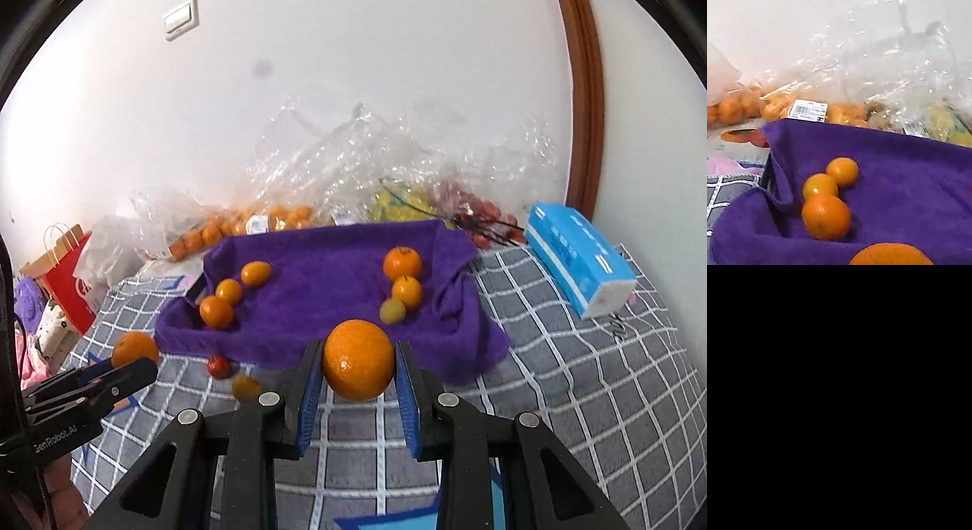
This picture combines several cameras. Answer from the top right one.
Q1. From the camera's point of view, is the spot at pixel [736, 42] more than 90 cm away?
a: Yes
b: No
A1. b: No

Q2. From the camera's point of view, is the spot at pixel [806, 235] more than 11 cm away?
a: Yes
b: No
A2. a: Yes

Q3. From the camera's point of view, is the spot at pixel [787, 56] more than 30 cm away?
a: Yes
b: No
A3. a: Yes

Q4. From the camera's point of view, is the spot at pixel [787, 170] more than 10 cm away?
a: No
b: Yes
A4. b: Yes

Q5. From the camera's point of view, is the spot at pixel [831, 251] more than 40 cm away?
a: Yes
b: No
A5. b: No

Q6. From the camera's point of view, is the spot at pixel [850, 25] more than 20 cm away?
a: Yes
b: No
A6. a: Yes

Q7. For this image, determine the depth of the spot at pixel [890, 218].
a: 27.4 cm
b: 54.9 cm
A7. a: 27.4 cm

